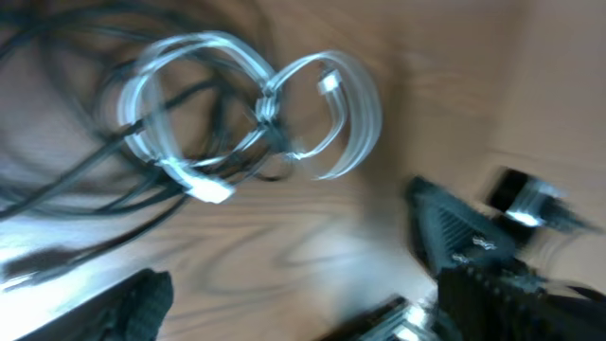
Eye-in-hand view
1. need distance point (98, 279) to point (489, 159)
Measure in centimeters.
approx. 84.4 cm
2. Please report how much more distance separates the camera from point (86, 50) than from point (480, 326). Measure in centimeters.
approx. 9.6 cm
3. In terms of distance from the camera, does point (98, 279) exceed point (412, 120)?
no
